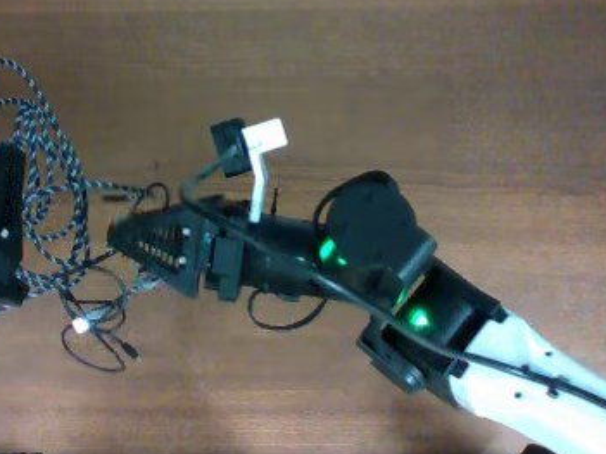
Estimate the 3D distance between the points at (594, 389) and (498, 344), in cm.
6.2
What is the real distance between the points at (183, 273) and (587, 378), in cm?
26.7
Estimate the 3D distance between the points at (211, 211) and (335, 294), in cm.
11.1
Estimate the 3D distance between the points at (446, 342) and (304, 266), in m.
0.108
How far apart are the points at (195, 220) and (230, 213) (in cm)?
2.5
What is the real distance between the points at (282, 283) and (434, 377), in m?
0.122
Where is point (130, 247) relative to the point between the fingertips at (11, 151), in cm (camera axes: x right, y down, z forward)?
7.9, 6.9, 2.6
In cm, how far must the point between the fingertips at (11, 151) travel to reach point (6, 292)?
11.1
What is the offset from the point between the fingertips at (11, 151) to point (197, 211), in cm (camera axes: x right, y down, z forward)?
12.9, 4.2, 0.4
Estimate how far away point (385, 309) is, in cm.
52.6
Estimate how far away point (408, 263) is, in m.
0.487
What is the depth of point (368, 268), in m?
0.495
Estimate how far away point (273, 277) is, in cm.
57.0
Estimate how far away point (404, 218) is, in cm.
49.8
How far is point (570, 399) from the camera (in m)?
0.479
